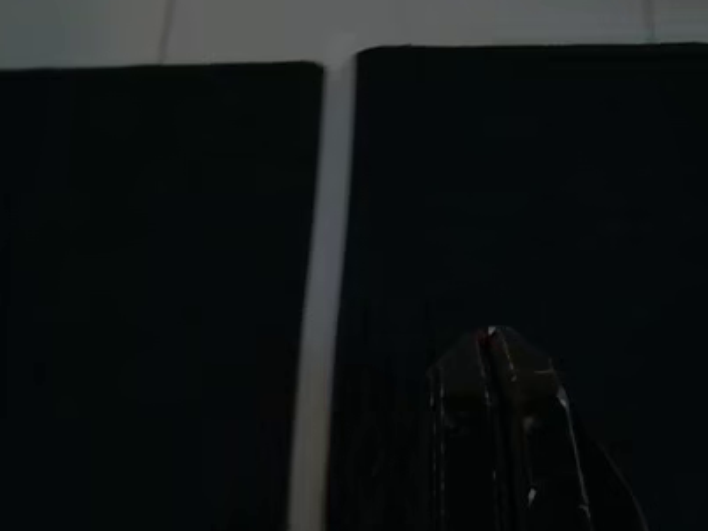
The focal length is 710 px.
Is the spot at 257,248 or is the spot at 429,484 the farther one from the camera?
spot at 257,248
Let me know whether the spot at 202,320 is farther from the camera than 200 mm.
yes
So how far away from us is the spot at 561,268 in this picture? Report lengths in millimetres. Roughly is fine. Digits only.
354
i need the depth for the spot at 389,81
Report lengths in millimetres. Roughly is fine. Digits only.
429
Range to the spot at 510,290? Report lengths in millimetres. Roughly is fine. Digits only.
354
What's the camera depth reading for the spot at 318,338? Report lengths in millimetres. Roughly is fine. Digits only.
367
